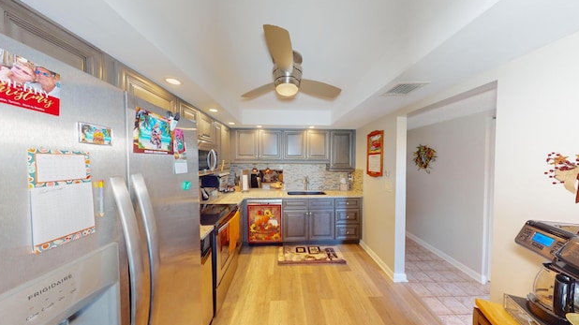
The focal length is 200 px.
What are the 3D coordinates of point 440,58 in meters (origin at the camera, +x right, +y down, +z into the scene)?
(0.90, -0.62, 1.20)

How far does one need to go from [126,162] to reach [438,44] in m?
1.56

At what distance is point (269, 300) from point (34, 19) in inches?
100

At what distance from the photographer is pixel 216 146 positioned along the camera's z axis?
9.24ft

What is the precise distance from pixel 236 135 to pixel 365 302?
9.87ft

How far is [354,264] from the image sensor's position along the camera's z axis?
2.80m

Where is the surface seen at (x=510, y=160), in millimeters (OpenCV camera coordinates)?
(1354, -11, 1237)

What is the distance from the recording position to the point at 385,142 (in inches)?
105

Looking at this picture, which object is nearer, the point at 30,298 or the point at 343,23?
the point at 30,298

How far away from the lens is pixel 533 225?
951 millimetres

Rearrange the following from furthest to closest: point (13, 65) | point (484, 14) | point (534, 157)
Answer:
1. point (534, 157)
2. point (484, 14)
3. point (13, 65)

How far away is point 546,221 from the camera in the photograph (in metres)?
1.05

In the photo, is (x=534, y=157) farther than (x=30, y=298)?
Yes

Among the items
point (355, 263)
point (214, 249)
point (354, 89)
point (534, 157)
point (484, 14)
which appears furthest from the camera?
point (355, 263)

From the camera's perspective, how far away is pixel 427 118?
3.05m

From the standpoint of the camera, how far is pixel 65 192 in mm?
502

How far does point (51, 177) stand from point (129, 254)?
0.99 feet

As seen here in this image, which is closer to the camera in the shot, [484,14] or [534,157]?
[484,14]

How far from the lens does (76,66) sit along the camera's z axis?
96 centimetres

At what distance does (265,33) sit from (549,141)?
161 centimetres

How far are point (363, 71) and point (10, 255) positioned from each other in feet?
7.45

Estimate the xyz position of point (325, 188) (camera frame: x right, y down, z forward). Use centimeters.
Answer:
(71, 52, 396)

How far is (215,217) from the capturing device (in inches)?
82.1
